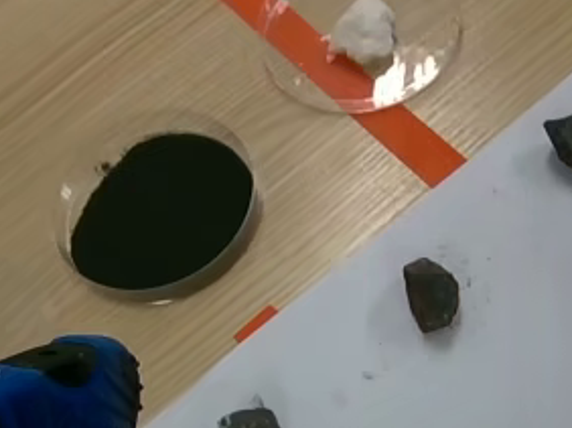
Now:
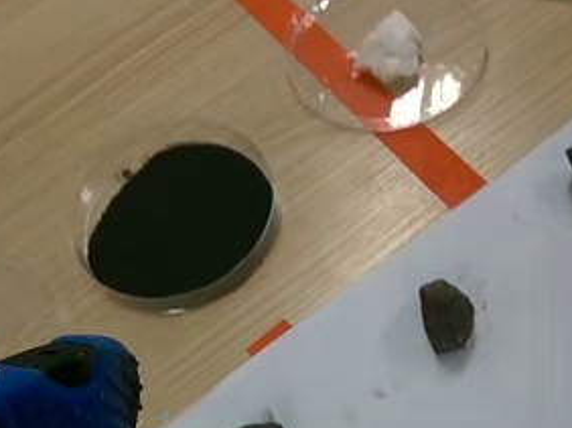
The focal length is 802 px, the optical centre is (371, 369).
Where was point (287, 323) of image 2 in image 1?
[272, 308]
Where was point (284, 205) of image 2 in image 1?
[265, 192]
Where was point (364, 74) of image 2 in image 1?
[339, 56]
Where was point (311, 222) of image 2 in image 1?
[292, 207]
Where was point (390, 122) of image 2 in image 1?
[368, 103]
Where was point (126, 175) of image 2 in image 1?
[106, 168]
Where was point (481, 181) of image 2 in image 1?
[461, 158]
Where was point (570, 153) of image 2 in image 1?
[548, 125]
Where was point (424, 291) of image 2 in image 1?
[408, 270]
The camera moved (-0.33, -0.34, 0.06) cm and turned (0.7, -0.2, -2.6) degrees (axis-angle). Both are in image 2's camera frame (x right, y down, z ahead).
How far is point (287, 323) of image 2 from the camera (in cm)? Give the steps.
In image 1: (272, 308)
Lens distortion: small
Corrected for the turn = (272, 308) rotated by (-0.7, 0.2, 2.6) degrees = (278, 314)
Disparity in x = 278 − 287 = -9 px, too small to triangulate
Depth ≈ 32.0 cm
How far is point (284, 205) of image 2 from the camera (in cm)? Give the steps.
In image 1: (265, 192)
Lens distortion: small
Corrected for the turn = (265, 192) rotated by (-0.7, 0.2, 2.6) degrees = (276, 198)
Disparity in x = 276 − 284 = -8 px, too small to triangulate
Depth ≈ 34.1 cm
